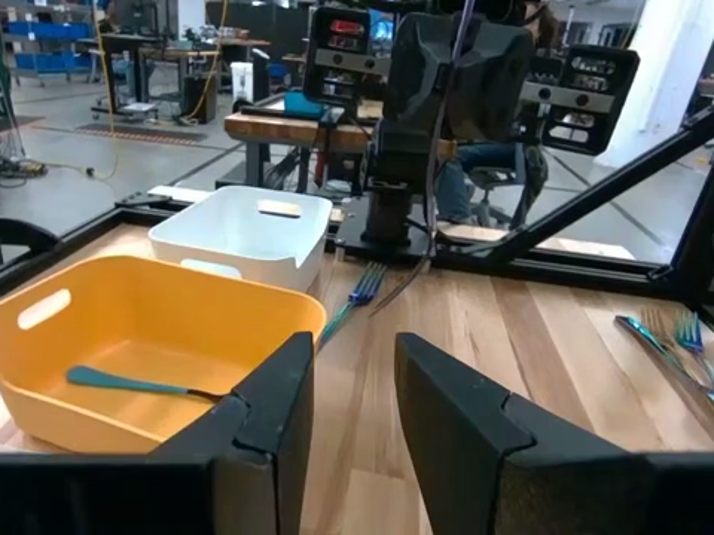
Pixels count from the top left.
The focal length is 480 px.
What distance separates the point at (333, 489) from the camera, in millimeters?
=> 298 mm.
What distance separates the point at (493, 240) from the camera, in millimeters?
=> 703 mm.
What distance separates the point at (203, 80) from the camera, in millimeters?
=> 5087 mm.
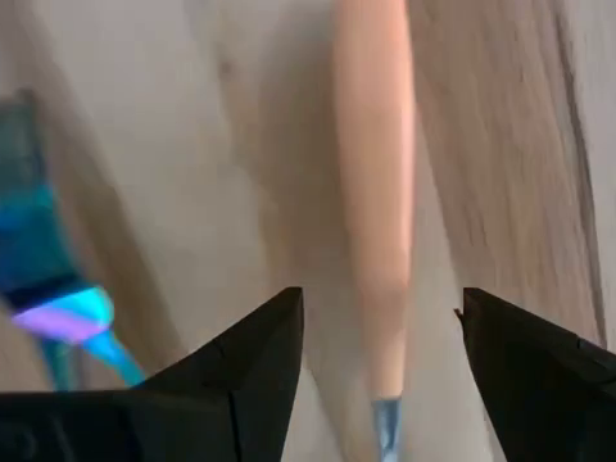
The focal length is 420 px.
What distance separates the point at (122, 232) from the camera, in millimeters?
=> 127 mm.
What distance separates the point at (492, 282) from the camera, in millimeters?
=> 122 mm.
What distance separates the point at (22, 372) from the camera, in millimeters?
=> 146 mm.
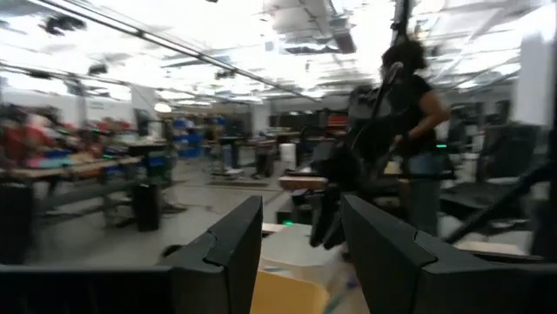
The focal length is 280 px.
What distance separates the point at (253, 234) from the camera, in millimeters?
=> 82 mm.
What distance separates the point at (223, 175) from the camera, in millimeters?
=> 5933 mm.
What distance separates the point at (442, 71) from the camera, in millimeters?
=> 4839 mm.
